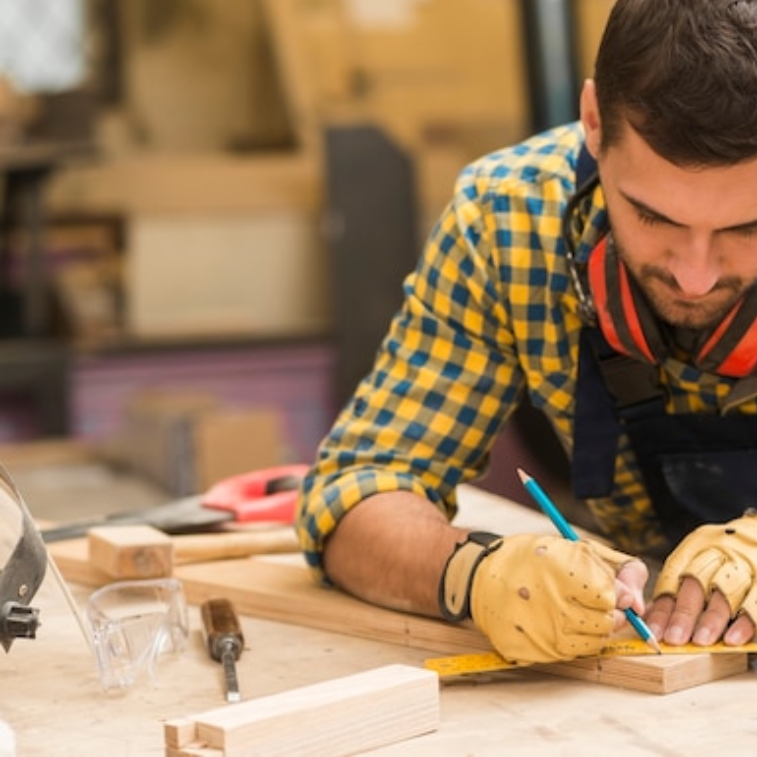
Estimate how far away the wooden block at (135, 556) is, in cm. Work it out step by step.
Opposite edges: (88, 555), (173, 550)
True size ≈ 12.6 cm
Size in pixels = √((173 − 88)² + (555 − 550)²) = 85 px
Focal length ≈ 2920 px
Depth = focal length × true size ÷ size in pixels = 2920 × 12.6 ÷ 85 = 432.8 cm
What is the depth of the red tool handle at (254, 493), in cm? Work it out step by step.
Opposite edges: (202, 495), (298, 496)
True size ≈ 16.3 cm
Size in pixels = √((298 − 202)² + (496 − 495)²) = 96 px
Depth = focal length × true size ÷ size in pixels = 2920 × 16.3 ÷ 96 = 495.8 cm
